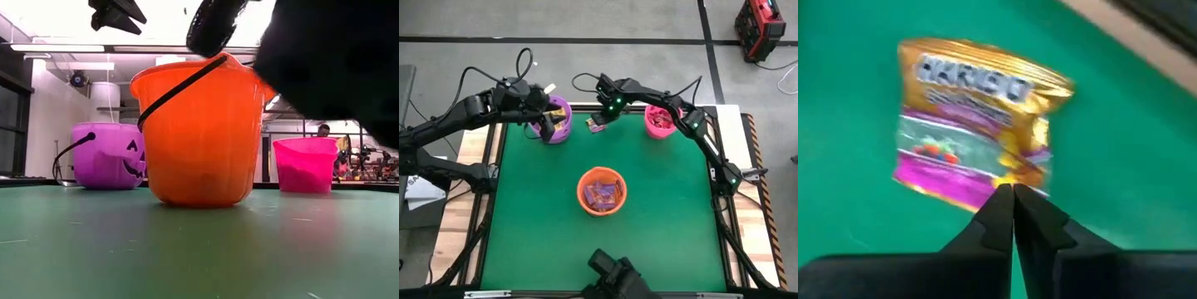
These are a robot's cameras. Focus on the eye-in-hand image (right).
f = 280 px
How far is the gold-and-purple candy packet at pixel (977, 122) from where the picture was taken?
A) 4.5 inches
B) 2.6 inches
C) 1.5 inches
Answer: A
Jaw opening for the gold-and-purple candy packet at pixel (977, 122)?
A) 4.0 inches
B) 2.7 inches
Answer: B
